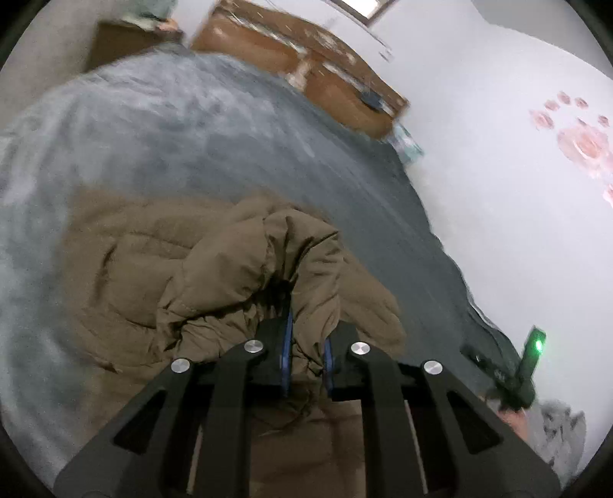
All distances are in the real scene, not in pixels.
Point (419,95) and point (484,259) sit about 57.4 in from each other.
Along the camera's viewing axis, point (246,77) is 41.2 in out.
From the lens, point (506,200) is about 38.7 in away.
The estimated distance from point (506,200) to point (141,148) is 63.9 in.
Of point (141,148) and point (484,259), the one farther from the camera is point (484,259).
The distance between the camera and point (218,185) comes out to 18.2 in.
